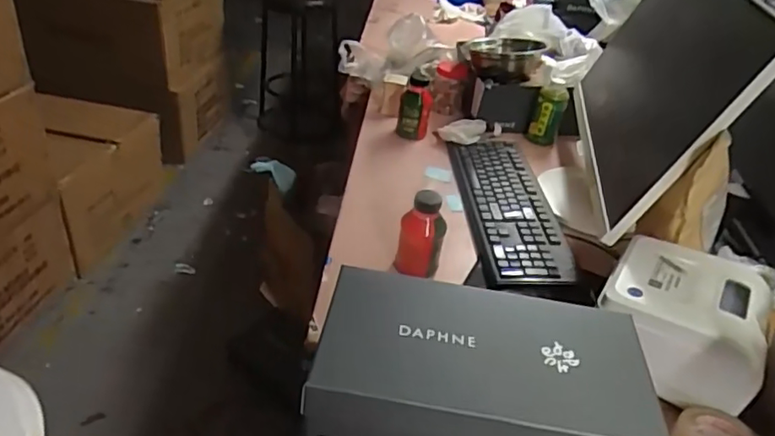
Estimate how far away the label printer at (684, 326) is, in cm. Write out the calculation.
Endpoints: (597, 300), (768, 349)
Physical size ≈ 23.1 cm
Size in pixels = √((768 - 597)² + (349 - 300)²) = 178 px
Focal length ≈ 590 px
Depth = focal length × physical size / size in pixels = 590 × 23.1 / 178 = 76.6 cm
